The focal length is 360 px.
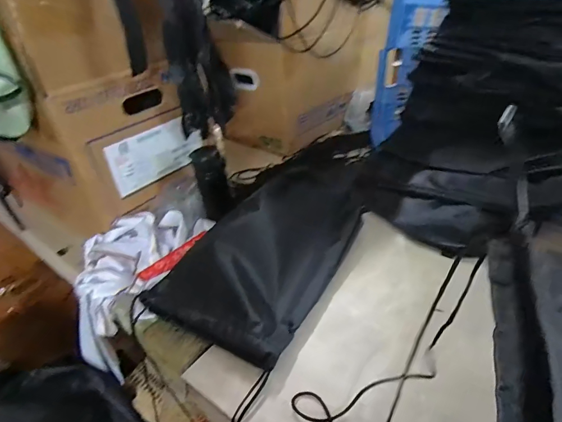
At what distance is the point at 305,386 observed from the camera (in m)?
0.45

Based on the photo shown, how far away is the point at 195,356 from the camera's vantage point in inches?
20.25

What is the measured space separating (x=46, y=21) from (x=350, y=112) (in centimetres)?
77.1

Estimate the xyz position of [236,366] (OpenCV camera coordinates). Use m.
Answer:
(-0.063, 0.219, 0.501)

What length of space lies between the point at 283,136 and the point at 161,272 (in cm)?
50.4

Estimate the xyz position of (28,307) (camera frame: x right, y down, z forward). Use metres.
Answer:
(-0.771, 0.296, 1.113)

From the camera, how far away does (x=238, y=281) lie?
561mm

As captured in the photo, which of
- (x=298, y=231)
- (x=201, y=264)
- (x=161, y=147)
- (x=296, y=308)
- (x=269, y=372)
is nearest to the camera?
(x=269, y=372)

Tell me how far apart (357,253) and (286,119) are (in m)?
0.48

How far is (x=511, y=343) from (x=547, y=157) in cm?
51.1

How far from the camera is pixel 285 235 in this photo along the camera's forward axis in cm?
64.1

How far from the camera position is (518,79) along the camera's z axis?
0.67 metres

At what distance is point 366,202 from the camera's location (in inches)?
28.57

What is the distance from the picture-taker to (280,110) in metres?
0.96

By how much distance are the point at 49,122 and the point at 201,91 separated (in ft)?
0.90

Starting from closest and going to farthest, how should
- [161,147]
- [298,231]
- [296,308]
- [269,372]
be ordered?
[269,372] → [296,308] → [298,231] → [161,147]

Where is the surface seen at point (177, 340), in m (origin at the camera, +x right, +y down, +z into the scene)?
(-0.156, 0.197, 0.543)

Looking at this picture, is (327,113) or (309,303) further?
(327,113)

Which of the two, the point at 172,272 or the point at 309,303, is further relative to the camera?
the point at 172,272

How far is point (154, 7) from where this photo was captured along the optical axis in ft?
1.99

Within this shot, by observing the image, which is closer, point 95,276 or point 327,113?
point 95,276

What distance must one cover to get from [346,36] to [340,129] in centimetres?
24.0

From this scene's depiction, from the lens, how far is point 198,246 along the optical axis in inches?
24.64
